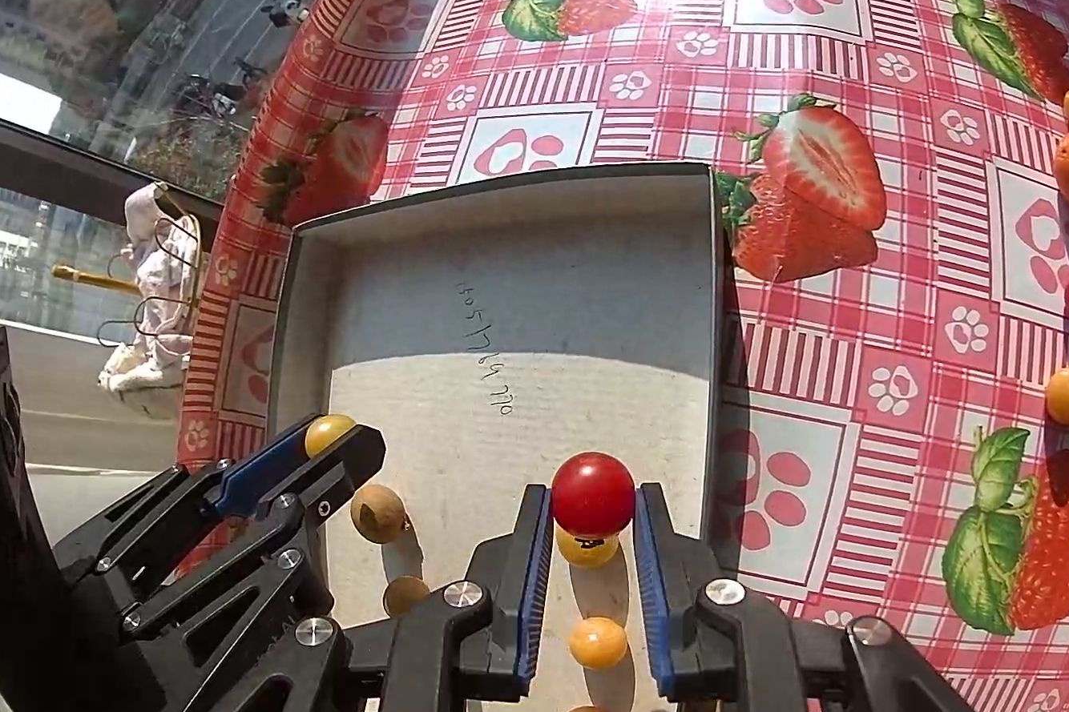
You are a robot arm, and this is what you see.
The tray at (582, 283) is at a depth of 0.19 m.
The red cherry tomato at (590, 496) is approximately 0.02 m in width.
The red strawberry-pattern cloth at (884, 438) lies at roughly 0.16 m from the camera.
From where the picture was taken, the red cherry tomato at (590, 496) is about 0.11 m away.
